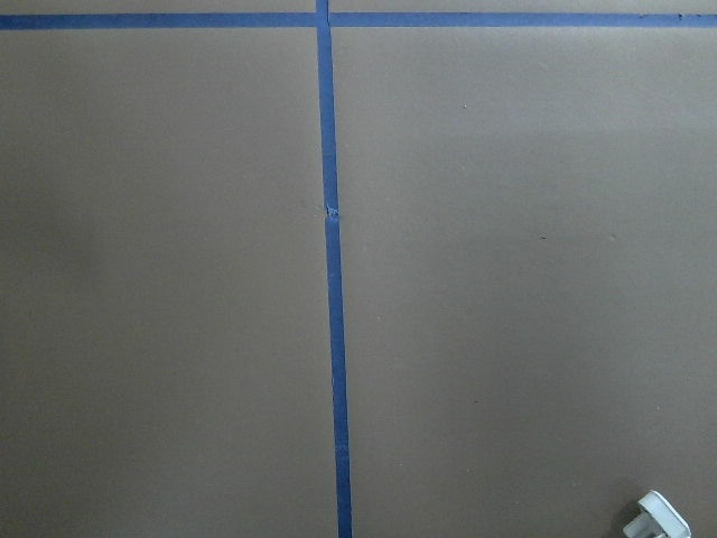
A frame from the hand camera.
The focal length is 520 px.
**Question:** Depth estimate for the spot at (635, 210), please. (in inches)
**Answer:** Looks like 15.0 inches.

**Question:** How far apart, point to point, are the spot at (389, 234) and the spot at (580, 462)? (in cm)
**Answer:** Around 21.7 centimeters, point to point.

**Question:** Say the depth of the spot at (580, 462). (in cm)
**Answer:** 38.0 centimeters.

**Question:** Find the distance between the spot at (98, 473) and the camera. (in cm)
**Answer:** That's 35.2 centimeters.

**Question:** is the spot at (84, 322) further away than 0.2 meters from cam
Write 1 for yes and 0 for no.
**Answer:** 1

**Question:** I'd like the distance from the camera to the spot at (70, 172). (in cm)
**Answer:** The camera is 34.7 centimeters from the spot at (70, 172).

